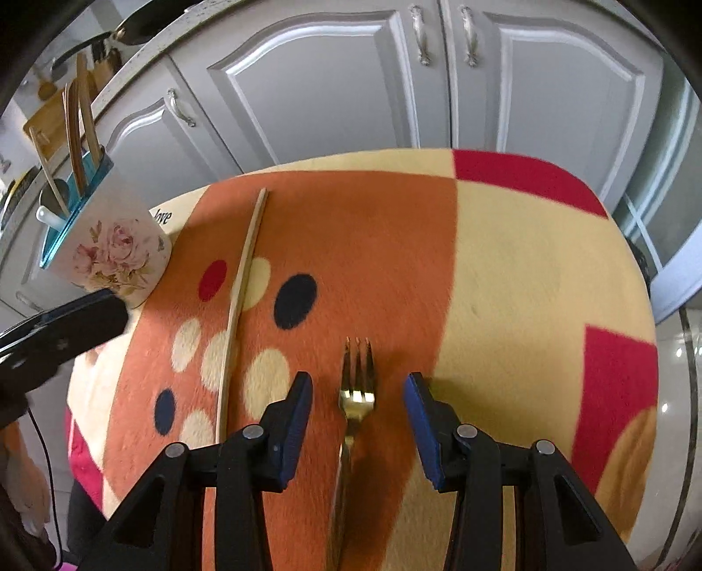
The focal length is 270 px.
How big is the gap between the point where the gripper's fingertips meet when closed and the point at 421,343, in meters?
0.039

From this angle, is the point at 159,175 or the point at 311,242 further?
the point at 159,175

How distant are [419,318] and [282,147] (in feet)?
1.585

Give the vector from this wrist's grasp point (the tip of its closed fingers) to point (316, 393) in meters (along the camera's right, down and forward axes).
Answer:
(-0.020, 0.005, 0.004)

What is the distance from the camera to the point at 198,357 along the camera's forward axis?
16.0 cm

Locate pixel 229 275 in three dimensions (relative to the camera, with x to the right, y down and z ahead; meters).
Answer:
(-0.092, -0.027, 0.184)

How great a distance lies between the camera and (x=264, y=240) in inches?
7.43

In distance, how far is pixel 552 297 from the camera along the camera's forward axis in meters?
0.121

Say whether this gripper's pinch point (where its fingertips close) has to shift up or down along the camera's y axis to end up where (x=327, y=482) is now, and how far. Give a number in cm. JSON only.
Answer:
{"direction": "down", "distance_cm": 4.6}

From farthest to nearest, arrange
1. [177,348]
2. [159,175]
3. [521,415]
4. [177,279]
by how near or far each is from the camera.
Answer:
[159,175] → [177,279] → [177,348] → [521,415]

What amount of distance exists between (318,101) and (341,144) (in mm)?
101

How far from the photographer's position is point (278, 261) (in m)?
0.176

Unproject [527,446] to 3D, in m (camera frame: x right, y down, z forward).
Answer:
(0.082, 0.064, 0.096)

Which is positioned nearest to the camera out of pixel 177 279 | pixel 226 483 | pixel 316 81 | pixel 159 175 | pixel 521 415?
pixel 226 483

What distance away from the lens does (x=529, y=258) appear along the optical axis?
0.439 feet

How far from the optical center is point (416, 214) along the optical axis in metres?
0.165

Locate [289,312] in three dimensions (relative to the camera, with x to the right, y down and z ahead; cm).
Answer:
(-3.8, 0.1, 15.7)

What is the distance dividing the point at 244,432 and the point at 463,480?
68mm

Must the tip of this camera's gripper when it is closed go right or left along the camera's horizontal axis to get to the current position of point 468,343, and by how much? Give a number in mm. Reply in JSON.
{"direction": "right", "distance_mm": 56}

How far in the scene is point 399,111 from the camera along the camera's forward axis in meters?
0.355

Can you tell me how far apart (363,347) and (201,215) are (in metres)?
0.221

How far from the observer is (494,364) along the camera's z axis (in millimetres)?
117

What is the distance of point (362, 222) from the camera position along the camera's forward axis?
0.172 metres

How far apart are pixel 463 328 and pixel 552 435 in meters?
0.074

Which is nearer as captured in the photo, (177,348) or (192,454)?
(192,454)

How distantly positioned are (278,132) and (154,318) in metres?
0.411

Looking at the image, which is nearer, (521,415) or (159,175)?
(521,415)
